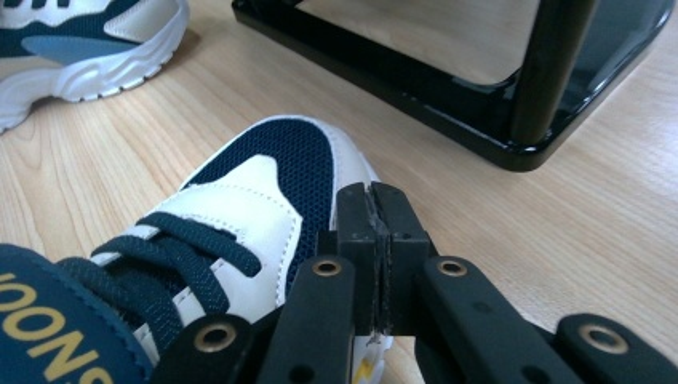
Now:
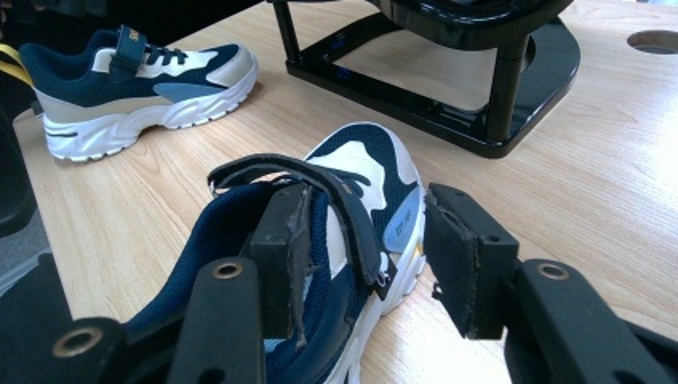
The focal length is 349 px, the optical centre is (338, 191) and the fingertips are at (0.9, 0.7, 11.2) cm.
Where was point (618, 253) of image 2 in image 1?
out of view
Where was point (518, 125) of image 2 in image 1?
[566, 115]
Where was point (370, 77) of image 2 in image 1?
[343, 29]
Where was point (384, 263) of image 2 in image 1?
out of view
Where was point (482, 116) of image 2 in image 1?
[505, 95]
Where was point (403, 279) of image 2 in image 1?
out of view
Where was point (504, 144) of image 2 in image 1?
[539, 150]
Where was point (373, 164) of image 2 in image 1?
[283, 209]
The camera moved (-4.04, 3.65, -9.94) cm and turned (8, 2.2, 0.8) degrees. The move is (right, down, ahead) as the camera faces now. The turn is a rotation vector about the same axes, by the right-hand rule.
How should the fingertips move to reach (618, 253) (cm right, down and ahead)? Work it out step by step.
In image 1: out of view, so can't triangulate
Depth by eye ≈ 19.5 cm
Right of the camera ≈ 15.8 cm
Down from the camera ≈ 3.5 cm
Offset = (right, down, depth) - fingertips = (15.8, 3.5, 19.5) - (0.9, 0.7, 11.2) = (14.9, 2.8, 8.3) cm
Would closing now pinch that exact spot? no
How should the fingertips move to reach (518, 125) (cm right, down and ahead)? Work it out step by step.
In image 1: (566, 115)
Lens distortion: small
With the camera's turn undone = (566, 115) rotated by (-8, -2.2, -0.8) degrees = (542, 163)
Parallax in y = 163 - 125 = 38 px
Pixels from centre = 163 - 191 = -28 px
Depth = (focal length × move down - pixels from centre × move ahead) / parallax = (349 × 3.65 - (-28) × (-9.94)) / 38 = (1273.85 - 278.32) / 38 = 995.53 / 38 = 26.2 cm
Right of the camera = (x - centre x) × depth / focal length = (518 - 338) × 26.2 / 349 = 13.5 cm
Down from the camera = (y - centre y) × depth / focal length = (125 - 191) × 26.2 / 349 = -5.0 cm
Offset = (right, down, depth) - fingertips = (13.5, -5.0, 26.2) - (0.9, 0.7, 11.2) = (12.6, -5.7, 15.0) cm
Would closing now pinch that exact spot? no
